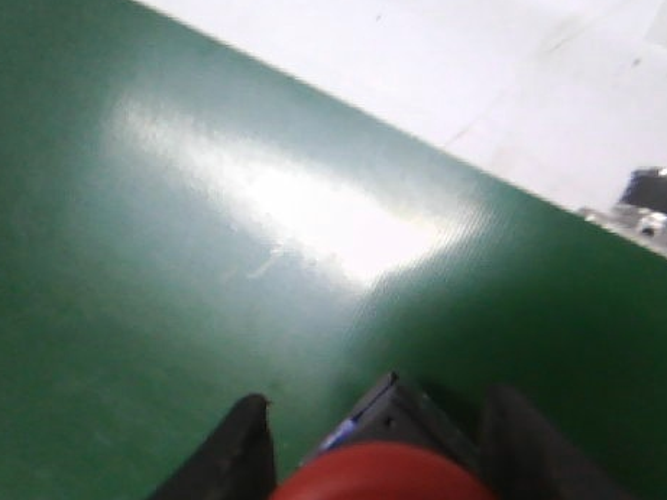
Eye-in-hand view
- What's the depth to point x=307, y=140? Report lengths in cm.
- 18.4 centimeters
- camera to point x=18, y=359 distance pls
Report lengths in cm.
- 19.1 centimeters
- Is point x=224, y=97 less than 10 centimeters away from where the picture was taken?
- No
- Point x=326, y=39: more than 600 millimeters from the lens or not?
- No
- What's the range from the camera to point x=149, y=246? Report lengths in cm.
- 18.9 centimeters
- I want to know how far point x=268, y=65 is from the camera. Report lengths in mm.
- 187 millimeters
